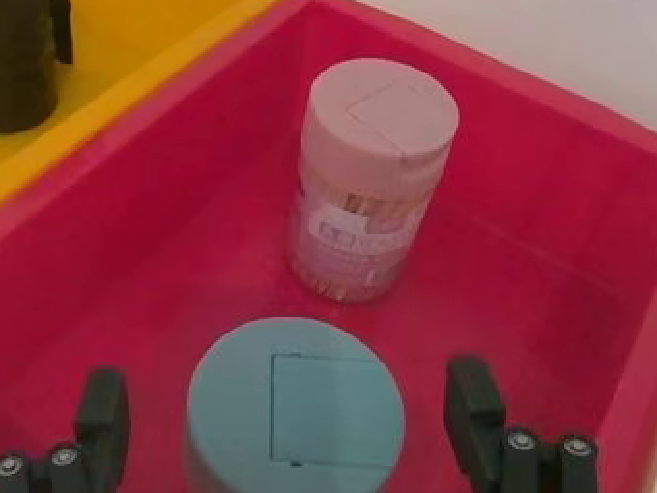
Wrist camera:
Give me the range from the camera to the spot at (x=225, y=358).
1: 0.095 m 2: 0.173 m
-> 2
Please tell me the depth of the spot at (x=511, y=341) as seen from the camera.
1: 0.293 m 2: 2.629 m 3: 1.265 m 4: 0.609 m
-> 1
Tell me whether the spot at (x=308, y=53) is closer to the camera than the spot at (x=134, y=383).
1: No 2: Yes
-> 1
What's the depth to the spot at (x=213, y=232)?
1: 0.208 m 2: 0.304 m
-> 2
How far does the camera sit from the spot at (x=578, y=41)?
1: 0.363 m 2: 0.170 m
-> 1
